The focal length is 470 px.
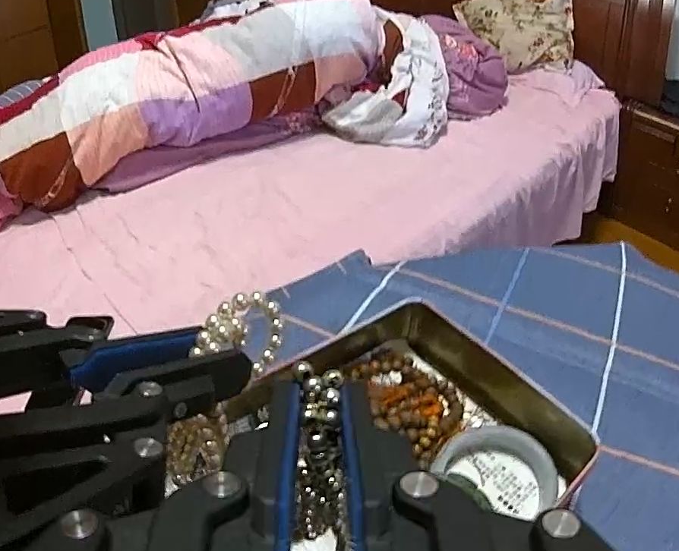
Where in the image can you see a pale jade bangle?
(503,470)

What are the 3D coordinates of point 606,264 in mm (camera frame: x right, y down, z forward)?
(237, -10, 364)

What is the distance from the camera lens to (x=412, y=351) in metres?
0.305

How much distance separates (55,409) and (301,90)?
953mm

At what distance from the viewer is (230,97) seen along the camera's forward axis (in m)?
0.865

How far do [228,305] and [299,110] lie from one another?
90.5 cm

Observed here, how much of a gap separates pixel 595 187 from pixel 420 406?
4.307ft

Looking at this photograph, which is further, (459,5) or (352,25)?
(459,5)

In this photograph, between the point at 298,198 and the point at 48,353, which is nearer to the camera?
the point at 48,353

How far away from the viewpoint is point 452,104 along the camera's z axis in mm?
1105

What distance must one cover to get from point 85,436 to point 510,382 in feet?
0.707

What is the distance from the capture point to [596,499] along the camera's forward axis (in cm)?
21.4

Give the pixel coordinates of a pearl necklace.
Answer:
(238, 326)

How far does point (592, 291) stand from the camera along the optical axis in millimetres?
341

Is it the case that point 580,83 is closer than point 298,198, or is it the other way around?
point 298,198

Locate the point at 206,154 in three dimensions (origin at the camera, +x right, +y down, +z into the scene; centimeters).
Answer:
(-27.5, -25.4, 92.3)

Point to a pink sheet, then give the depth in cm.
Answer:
(328, 215), 74.2 cm

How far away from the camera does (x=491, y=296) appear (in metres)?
0.345

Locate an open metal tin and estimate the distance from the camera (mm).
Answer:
(479, 377), 266 mm

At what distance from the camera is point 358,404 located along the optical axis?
0.357 feet

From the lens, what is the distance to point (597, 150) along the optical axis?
122.1 cm

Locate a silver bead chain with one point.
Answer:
[320,443]
